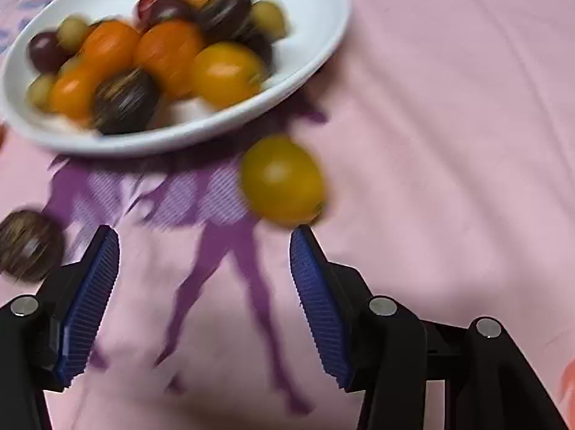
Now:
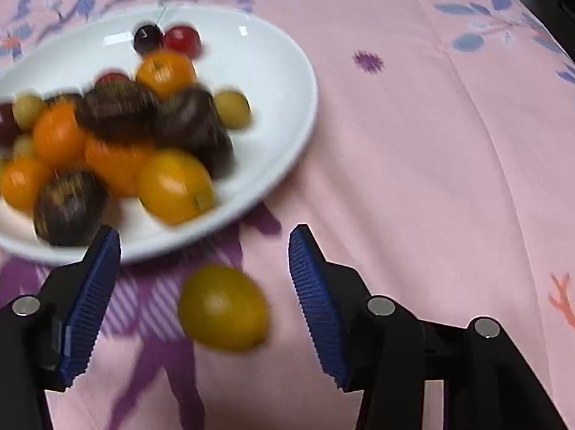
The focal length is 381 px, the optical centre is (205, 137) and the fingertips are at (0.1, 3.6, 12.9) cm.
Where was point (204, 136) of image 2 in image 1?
[247, 31]
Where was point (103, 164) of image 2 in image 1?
[155, 62]
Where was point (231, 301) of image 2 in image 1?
[291, 167]
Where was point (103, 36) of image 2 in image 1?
out of view
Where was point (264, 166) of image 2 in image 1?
[305, 60]
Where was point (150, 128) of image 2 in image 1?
[197, 27]
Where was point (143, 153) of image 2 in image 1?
[192, 50]
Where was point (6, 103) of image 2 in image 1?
[50, 32]
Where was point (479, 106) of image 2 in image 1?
[497, 17]
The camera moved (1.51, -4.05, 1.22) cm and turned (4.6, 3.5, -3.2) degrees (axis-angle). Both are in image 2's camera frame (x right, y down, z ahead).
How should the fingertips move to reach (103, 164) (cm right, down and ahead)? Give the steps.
Match in image 1: (155, 62)
Lens distortion: small
Corrected for the turn = (155, 62) rotated by (-4.6, -3.5, 3.2) degrees = (135, 89)
Shift in y = 89 - 164 = -75 px
Pixels from centre = 89 - 137 = -48 px
Depth = (focal length * move down - pixels from centre * move ahead) / shift = (381 * (-4.05) - (-48) * 1.22) / (-75) = (-1543.05 - (-58.56)) / (-75) = -1484.49 / (-75) = 19.8 cm
Right of the camera = (x - centre x) * depth / focal length = (103 - 205) * 19.8 / 381 = -5.3 cm
Down from the camera = (y - centre y) * depth / focal length = (164 - 137) * 19.8 / 381 = 1.4 cm
From the fingertips = (right, down, depth) - fingertips = (-5.3, 1.4, 19.8) - (0.1, 3.6, 12.9) = (-5.4, -2.2, 6.9) cm
Between the fingers? no
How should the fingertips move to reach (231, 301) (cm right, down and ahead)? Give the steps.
Match in image 1: (291, 167)
Lens distortion: too large to triangulate
Depth ~ 14.1 cm
Right of the camera ~ 1.0 cm
Down from the camera ~ 6.5 cm
From the fingertips = (right, down, depth) - fingertips = (1.0, 6.5, 14.1) - (0.1, 3.6, 12.9) = (0.9, 2.9, 1.2) cm
Between the fingers? no
